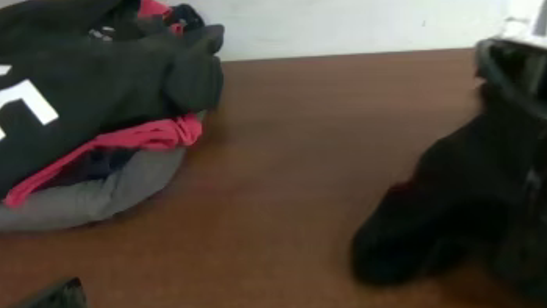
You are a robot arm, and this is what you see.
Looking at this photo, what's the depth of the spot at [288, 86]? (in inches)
21.9 in
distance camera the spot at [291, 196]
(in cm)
39.7 cm
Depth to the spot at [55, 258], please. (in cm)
36.9 cm
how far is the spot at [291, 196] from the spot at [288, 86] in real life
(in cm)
19.3 cm
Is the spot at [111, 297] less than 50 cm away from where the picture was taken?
Yep
